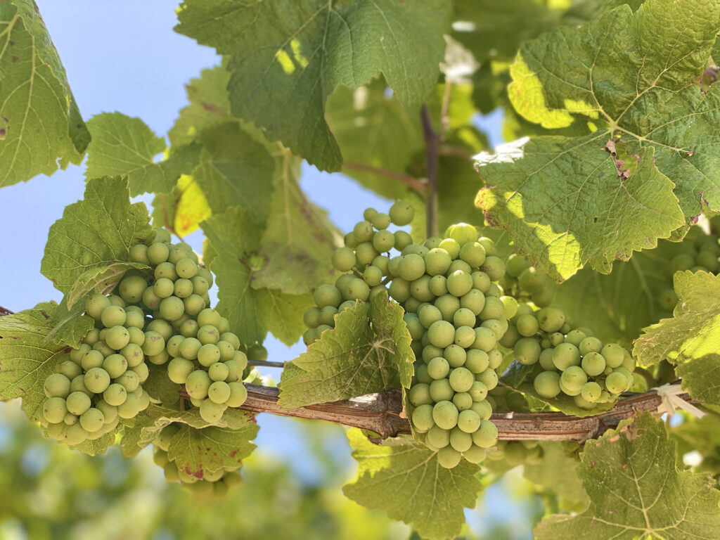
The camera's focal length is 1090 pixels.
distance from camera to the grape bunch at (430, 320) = 51.2 cm
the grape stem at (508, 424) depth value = 53.5 cm
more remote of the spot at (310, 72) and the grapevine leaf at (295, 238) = the grapevine leaf at (295, 238)
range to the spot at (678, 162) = 54.3 cm
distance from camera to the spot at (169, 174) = 65.7 cm
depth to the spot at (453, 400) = 49.5 cm
